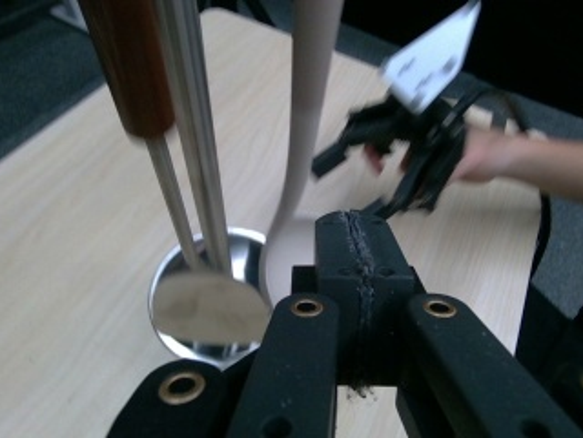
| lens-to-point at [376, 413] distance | 34.7 centimeters |
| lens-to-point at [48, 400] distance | 34.2 centimeters |
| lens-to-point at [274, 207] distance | 46.6 centimeters |
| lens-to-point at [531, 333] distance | 49.3 centimeters |
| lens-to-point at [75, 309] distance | 38.7 centimeters |
